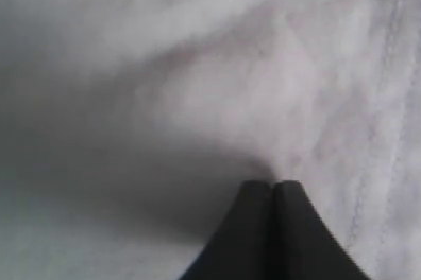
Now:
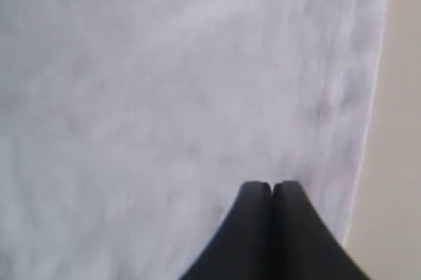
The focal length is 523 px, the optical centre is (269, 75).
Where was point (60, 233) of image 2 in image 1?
out of view
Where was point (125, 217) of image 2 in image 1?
out of view
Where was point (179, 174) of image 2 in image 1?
out of view
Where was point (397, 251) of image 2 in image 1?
out of view
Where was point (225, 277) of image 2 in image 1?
on the gripper
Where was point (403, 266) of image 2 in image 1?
out of view
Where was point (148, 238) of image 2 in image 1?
out of view
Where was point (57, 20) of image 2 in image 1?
out of view
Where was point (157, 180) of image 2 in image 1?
out of view
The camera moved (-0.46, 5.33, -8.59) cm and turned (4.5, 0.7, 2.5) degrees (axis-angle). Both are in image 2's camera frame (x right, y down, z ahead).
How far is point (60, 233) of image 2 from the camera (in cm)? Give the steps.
In image 1: out of view, so can't triangulate
Estimated depth ≈ 21.0 cm
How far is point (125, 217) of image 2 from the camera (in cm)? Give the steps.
In image 1: out of view, so can't triangulate
Estimated depth ≈ 21.1 cm
